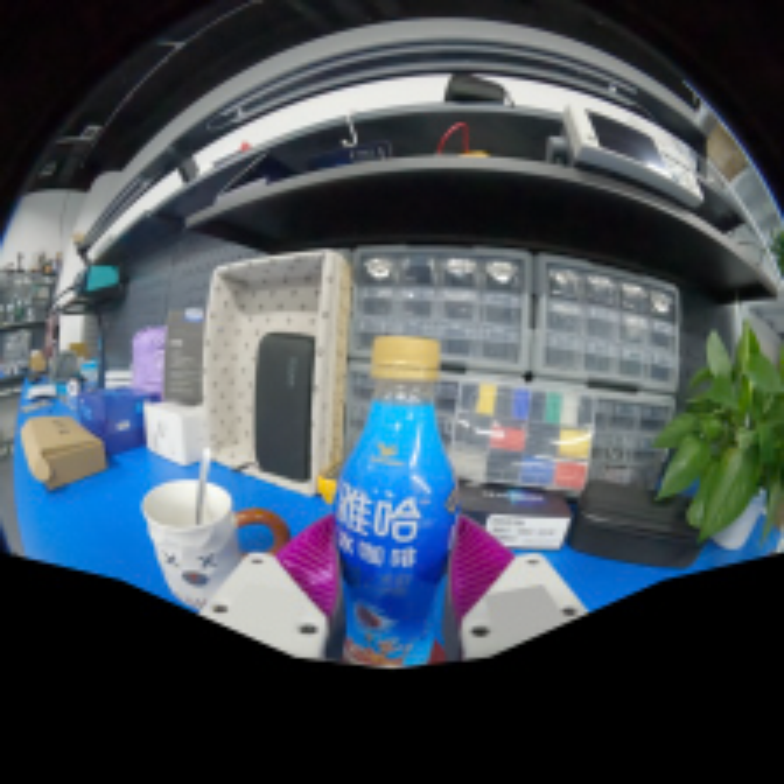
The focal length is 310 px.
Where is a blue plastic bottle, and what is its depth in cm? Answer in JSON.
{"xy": [397, 512], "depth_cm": 10.0}
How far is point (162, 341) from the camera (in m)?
0.542
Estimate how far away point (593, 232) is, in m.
0.365
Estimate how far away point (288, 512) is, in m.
0.364
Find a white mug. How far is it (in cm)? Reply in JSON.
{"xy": [194, 558], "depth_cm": 15.3}
